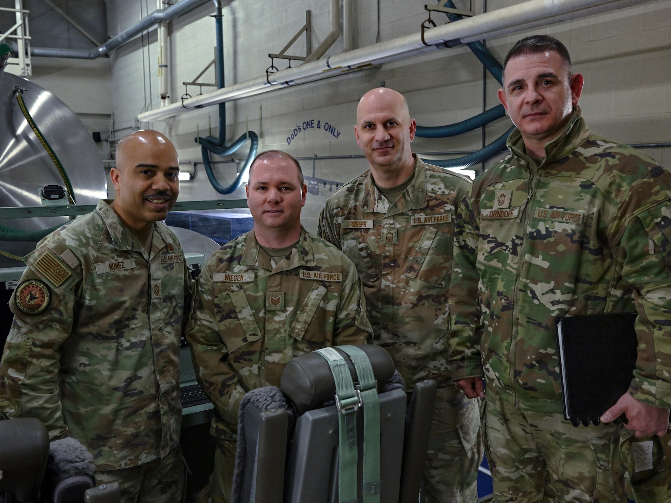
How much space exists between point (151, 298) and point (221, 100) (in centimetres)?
567

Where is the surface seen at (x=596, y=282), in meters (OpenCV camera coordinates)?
(0.72, 0.09, 1.51)

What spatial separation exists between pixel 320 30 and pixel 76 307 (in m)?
5.02

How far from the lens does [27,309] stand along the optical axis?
4.80ft

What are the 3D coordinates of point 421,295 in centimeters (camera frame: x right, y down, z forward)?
(32, 17, 205)

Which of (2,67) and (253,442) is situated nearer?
(253,442)

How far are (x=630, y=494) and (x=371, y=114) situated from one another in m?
1.50

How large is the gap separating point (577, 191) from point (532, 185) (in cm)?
14

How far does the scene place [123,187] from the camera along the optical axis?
1703 mm

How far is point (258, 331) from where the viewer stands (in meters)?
1.76

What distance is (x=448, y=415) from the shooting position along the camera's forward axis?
2.02 metres

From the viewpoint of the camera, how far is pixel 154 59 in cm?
937

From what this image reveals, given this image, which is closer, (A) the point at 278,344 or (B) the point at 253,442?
(B) the point at 253,442

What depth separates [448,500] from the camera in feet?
6.65

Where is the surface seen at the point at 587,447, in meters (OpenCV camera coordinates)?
(0.69, 0.54, 1.50)

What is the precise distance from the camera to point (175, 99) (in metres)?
8.84

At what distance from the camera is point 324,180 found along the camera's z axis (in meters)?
6.11

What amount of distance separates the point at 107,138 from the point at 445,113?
27.6 feet

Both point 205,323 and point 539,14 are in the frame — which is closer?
point 205,323

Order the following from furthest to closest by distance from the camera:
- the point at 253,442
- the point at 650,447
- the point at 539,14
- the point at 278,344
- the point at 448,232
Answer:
the point at 539,14 → the point at 448,232 → the point at 278,344 → the point at 650,447 → the point at 253,442

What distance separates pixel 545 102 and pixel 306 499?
4.00 feet

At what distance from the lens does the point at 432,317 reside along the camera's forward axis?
2.06 m

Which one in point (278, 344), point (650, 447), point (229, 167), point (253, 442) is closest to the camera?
point (253, 442)
